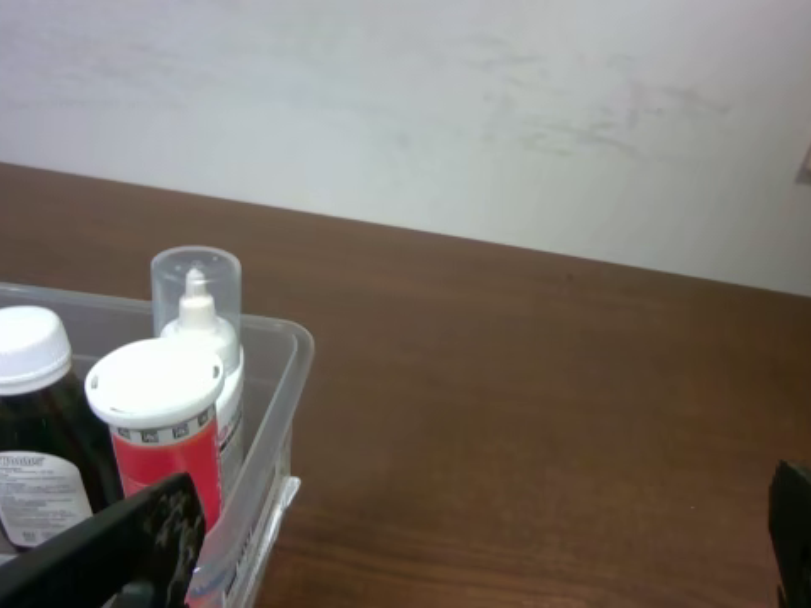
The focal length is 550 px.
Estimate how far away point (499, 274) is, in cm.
56.1
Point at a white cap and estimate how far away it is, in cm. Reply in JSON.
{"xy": [12, 340], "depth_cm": 18.9}
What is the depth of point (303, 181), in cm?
60.1
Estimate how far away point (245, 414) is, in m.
0.26
